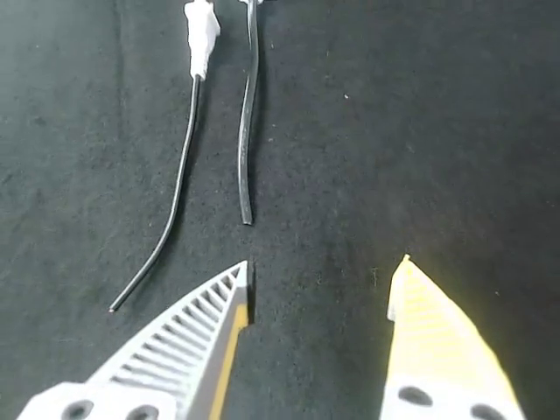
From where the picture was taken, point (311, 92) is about 20.7 centimetres away.
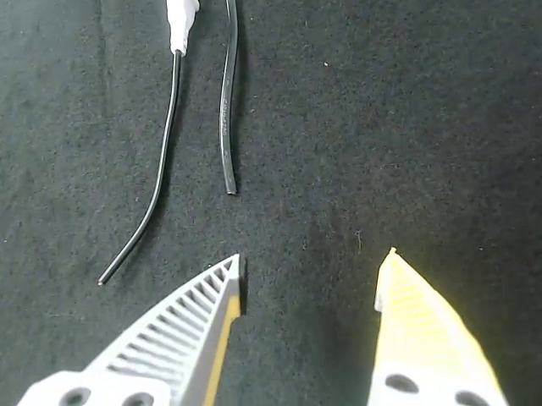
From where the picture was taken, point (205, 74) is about 21.2 centimetres away.
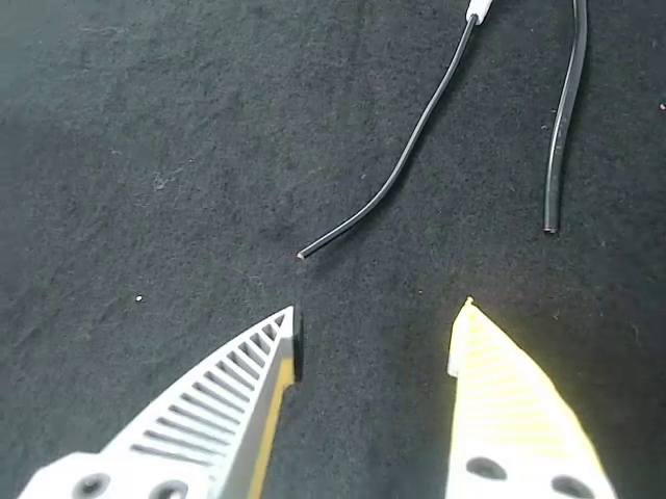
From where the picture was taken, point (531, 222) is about 17.3 centimetres away.
